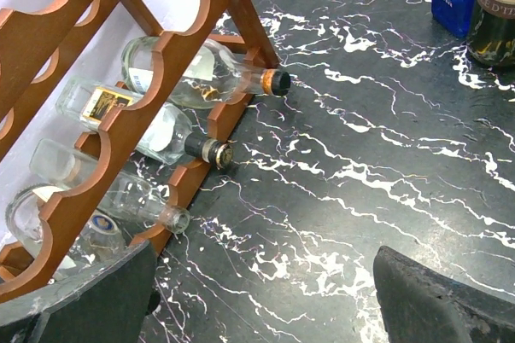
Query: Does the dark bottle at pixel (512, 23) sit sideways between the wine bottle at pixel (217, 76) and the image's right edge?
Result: Yes
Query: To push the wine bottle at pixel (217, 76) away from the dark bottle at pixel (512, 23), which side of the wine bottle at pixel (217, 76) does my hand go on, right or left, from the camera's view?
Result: Right
